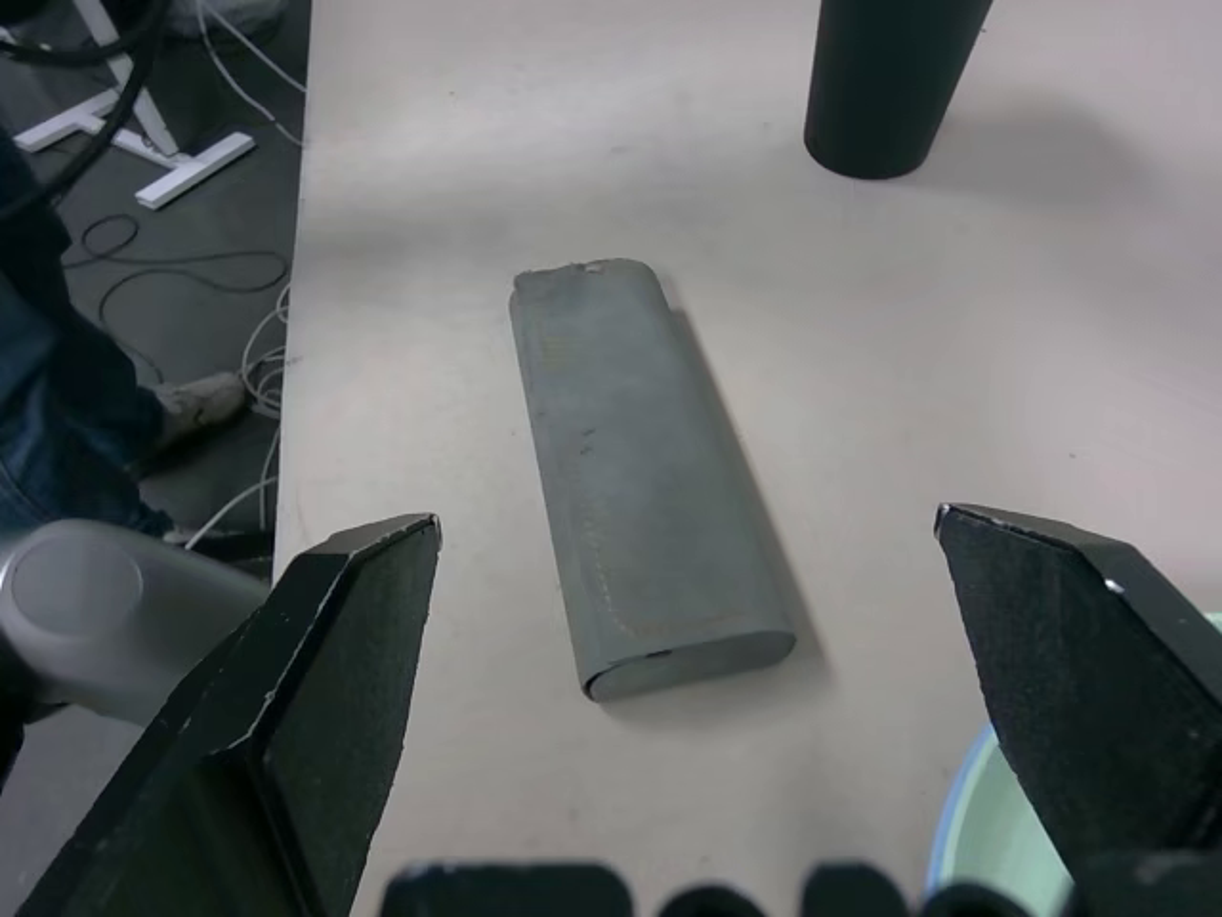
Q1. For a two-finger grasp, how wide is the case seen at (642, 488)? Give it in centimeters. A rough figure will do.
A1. 6 cm

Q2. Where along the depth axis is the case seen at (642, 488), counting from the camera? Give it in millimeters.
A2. 223 mm

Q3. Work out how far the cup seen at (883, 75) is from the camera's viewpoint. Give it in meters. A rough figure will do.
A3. 0.31 m

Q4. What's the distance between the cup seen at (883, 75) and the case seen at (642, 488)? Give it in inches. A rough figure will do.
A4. 8 in

